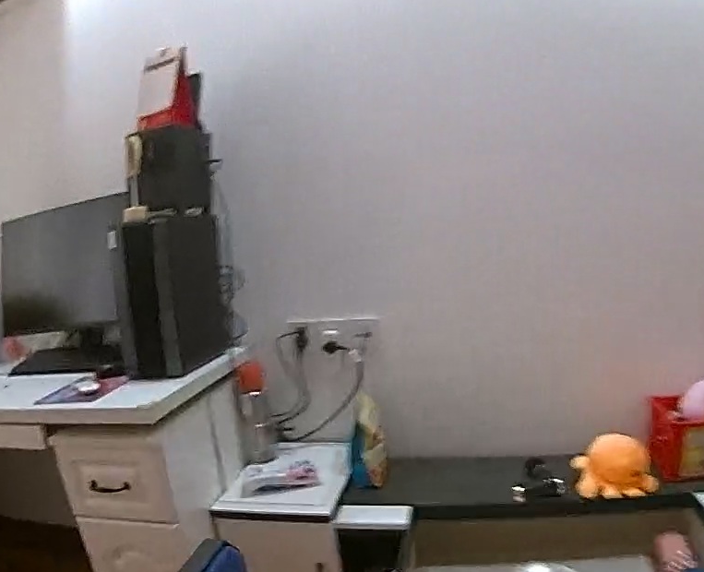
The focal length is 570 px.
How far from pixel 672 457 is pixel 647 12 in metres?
1.190

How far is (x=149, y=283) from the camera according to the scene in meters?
1.235

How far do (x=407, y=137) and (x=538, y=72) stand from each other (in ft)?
1.245

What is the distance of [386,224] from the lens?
145.9cm

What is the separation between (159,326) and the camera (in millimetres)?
1246

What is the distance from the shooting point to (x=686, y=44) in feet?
4.121

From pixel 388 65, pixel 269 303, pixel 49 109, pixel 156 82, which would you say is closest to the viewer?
pixel 156 82

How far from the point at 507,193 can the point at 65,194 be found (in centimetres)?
135.0

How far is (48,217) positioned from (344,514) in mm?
1177

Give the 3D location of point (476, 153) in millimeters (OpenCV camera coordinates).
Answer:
(303, -342, 1398)

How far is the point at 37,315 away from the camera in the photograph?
59.56 inches

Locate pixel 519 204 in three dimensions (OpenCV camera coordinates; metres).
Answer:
(0.415, -0.213, 1.386)

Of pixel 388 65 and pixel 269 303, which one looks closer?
pixel 388 65

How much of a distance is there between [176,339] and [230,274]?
342 millimetres

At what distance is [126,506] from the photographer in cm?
108.1

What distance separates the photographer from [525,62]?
4.443 feet

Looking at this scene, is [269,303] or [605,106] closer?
[605,106]

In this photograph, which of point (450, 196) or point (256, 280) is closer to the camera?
point (450, 196)

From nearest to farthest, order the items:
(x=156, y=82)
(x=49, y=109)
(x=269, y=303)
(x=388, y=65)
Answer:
(x=156, y=82) < (x=388, y=65) < (x=269, y=303) < (x=49, y=109)

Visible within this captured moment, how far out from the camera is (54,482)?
6.030 ft

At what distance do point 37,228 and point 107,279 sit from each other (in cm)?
33.0

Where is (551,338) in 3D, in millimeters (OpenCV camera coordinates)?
(510, 129, 1396)

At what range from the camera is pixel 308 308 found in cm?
152.0
